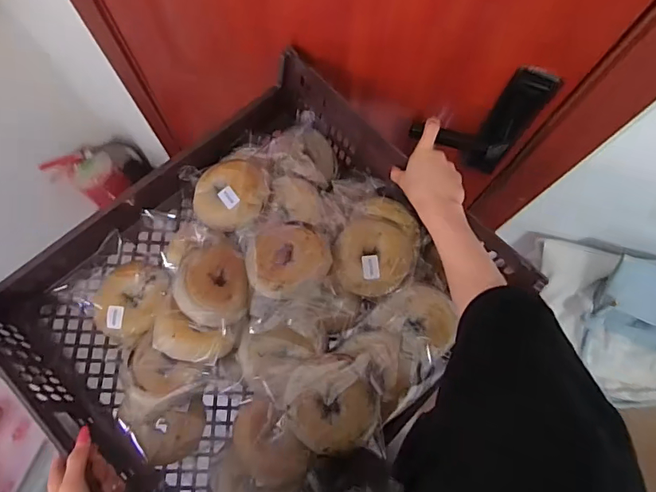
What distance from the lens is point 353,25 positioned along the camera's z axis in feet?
1.979

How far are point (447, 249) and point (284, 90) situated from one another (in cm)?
37.2

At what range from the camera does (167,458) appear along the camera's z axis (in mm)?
543

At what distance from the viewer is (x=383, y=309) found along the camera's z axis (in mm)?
617

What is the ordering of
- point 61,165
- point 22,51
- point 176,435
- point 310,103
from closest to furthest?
point 176,435 < point 310,103 < point 22,51 < point 61,165

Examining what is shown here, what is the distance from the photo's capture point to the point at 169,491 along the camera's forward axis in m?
0.548

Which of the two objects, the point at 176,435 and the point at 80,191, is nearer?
the point at 176,435

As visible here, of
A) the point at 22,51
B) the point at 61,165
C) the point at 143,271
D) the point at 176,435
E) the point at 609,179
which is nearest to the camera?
the point at 176,435

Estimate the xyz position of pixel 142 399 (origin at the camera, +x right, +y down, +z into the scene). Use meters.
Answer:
(-0.214, 0.176, 0.520)

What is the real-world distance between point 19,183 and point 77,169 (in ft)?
0.606

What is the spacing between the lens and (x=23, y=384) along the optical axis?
47.1 centimetres

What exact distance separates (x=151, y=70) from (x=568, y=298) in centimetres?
90.3

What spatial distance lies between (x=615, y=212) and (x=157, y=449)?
2.726 feet

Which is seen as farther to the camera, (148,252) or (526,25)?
(148,252)

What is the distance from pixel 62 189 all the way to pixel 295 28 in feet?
2.746

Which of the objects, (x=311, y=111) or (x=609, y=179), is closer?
(x=311, y=111)

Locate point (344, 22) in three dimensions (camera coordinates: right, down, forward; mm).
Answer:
(20, -293, 607)

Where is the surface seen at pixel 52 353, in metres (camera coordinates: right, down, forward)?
(-0.356, 0.139, 0.576)

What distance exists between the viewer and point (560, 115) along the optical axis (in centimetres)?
57.6

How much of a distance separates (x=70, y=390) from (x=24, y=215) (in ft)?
2.205

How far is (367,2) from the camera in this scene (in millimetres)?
562

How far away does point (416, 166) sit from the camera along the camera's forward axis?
59.9 cm

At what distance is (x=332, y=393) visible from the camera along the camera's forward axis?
53.1 cm
